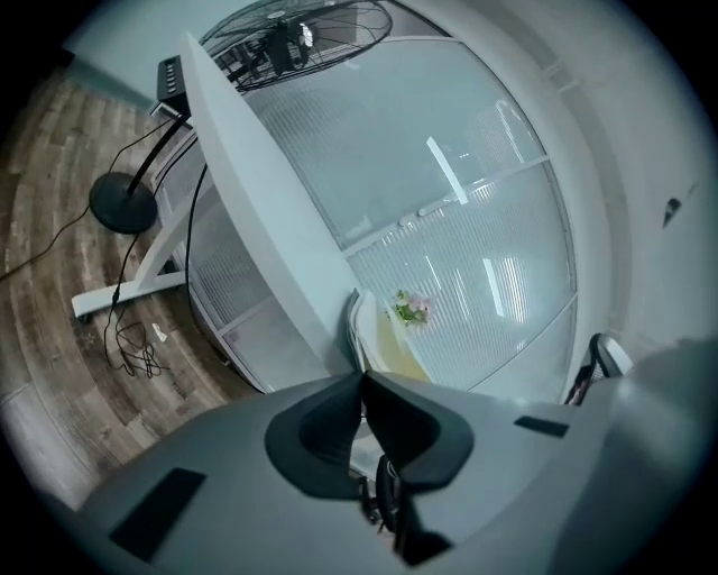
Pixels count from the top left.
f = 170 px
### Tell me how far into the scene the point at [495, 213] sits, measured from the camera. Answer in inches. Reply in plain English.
Maybe 27.3 inches.

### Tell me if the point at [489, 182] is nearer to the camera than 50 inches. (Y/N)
Y

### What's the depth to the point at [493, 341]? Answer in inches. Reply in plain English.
Roughly 32.3 inches.

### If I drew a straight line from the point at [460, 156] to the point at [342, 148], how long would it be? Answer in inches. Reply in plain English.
They're about 22.3 inches apart.

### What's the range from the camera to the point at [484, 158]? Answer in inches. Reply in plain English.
It's roughly 24.6 inches from the lens.

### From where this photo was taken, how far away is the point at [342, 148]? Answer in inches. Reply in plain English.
About 24.3 inches.

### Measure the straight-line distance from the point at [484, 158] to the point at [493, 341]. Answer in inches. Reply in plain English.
It comes to 39.9 inches.

